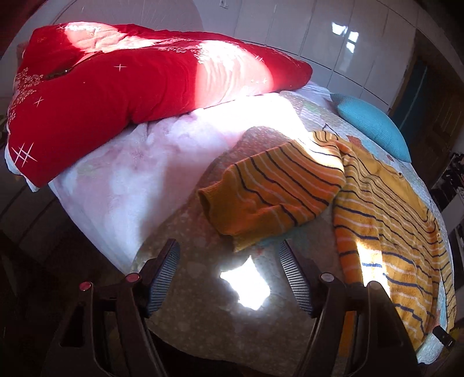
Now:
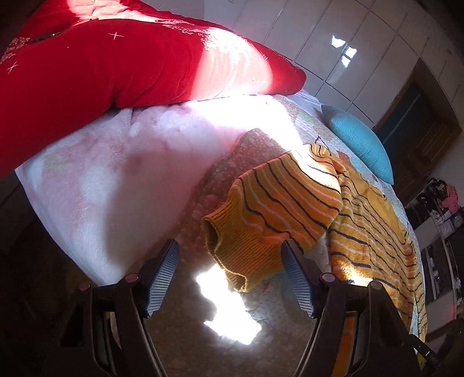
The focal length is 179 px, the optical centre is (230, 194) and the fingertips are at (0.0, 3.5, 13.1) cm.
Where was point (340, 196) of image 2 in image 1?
[343, 174]
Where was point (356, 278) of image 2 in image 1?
[362, 250]
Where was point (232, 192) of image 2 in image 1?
[225, 174]
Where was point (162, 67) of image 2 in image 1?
[165, 86]
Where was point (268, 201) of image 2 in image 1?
[265, 181]
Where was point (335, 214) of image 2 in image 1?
[336, 190]
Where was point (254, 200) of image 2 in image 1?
[251, 181]
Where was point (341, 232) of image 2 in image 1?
[345, 207]
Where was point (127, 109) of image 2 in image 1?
[142, 124]
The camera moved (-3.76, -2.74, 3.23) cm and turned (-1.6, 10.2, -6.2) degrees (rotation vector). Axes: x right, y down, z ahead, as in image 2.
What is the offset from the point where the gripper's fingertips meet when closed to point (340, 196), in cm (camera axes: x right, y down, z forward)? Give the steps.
In image 1: (343, 174)
Lens distortion: large, but it has little effect on this depth
With the camera's turn undone = (343, 174) rotated by (1.6, -10.2, 6.2) degrees = (304, 181)
Parallax in x = 304 - 340 = -36 px
Pixels from centre = 304 - 230 = 74 px
Depth = (focal length * move right - pixels from centre * move ahead) / parallax = (179 * (-3.76) - 74 * 3.23) / (-36) = (-673.04 - 239.02) / (-36) = -912.06 / (-36) = 25.3 cm
Right of the camera ~ 18.1 cm
Down from the camera ~ 0.4 cm
From the fingertips = (right, down, depth) - fingertips = (18.1, 0.4, 25.3) - (0.0, 3.5, 13.1) = (18.1, -3.1, 12.2) cm
If I closed now, would that point be between the fingertips? no
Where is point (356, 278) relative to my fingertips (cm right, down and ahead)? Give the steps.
In image 1: (362, 250)
Lens distortion: too large to triangulate
Depth ~ 17.0 cm
Right of the camera ~ 16.4 cm
Down from the camera ~ 11.0 cm
From the fingertips = (right, down, depth) - fingertips = (16.4, 11.0, 17.0) - (0.0, 3.5, 13.1) = (16.4, 7.5, 3.9) cm
If I closed now, would that point be between the fingertips? no
